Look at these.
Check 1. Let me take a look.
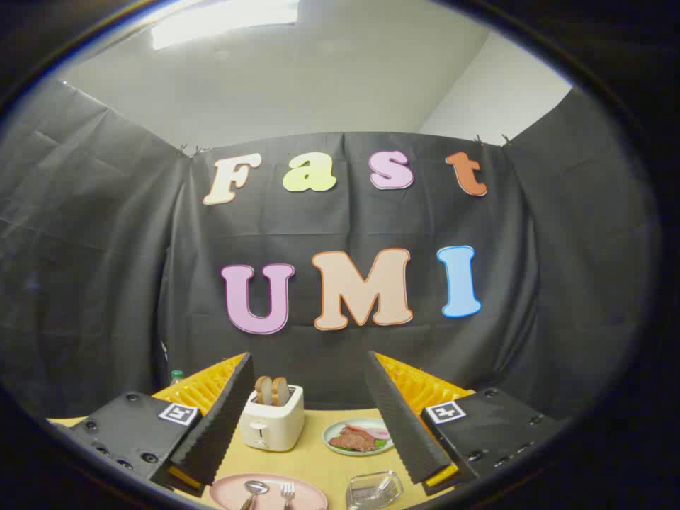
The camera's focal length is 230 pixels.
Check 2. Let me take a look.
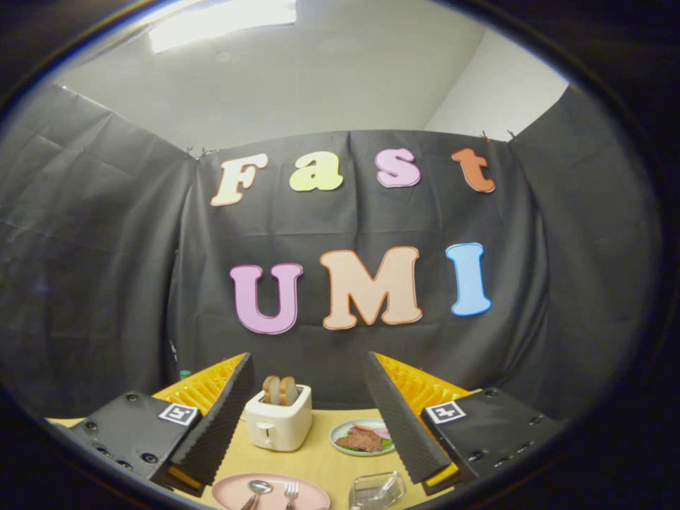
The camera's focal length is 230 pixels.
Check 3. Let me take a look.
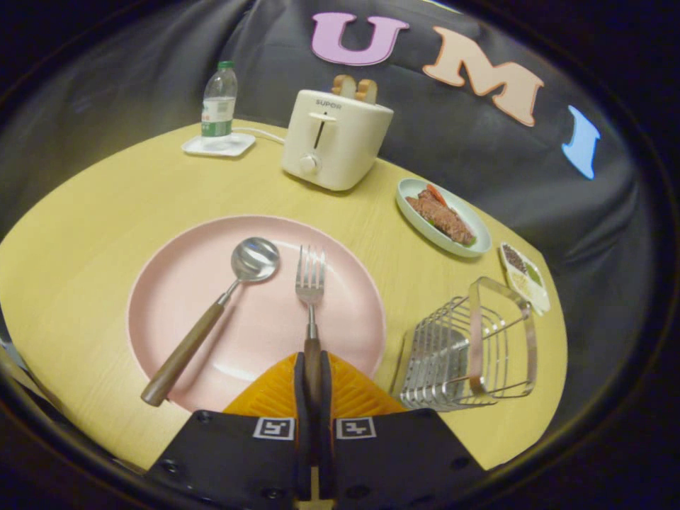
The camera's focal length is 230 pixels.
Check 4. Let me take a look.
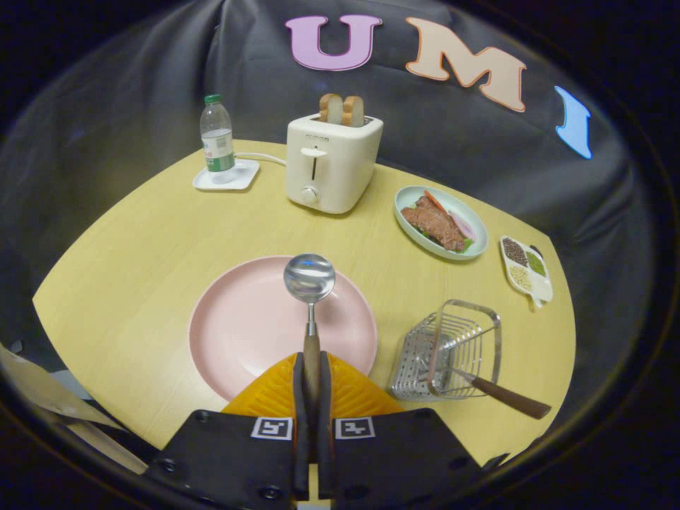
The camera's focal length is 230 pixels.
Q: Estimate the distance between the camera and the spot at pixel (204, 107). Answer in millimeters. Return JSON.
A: {"estimate_mm": 571}
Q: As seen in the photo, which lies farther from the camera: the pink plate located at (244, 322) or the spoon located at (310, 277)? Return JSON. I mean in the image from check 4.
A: {"estimate": "pink plate"}
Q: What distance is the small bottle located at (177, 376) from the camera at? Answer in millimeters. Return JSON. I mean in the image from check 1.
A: {"estimate_mm": 384}
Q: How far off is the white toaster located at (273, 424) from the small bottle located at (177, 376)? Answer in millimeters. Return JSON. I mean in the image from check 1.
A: {"estimate_mm": 271}
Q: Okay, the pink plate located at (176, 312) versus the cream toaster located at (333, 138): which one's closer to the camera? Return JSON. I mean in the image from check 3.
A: {"estimate": "pink plate"}
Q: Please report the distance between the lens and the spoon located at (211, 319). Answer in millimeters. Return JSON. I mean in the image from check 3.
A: {"estimate_mm": 144}
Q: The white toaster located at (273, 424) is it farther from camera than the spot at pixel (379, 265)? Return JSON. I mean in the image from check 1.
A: {"estimate": false}
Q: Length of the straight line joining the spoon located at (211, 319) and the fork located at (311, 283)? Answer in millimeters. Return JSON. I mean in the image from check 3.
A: {"estimate_mm": 98}
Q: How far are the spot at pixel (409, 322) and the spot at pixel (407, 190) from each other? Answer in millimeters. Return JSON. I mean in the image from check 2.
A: {"estimate_mm": 595}
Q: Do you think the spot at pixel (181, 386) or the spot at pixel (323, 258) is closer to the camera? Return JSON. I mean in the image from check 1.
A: {"estimate": "spot at pixel (181, 386)"}
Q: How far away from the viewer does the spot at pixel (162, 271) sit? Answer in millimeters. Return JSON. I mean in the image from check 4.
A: {"estimate_mm": 277}
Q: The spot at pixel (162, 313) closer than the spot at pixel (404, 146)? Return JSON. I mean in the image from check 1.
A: {"estimate": true}
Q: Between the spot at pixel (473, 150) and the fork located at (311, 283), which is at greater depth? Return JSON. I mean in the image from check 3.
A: {"estimate": "spot at pixel (473, 150)"}
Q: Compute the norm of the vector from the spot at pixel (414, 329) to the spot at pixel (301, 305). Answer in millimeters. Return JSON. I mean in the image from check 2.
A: {"estimate_mm": 413}
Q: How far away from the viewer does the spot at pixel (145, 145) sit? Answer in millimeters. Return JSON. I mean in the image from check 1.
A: {"estimate_mm": 754}
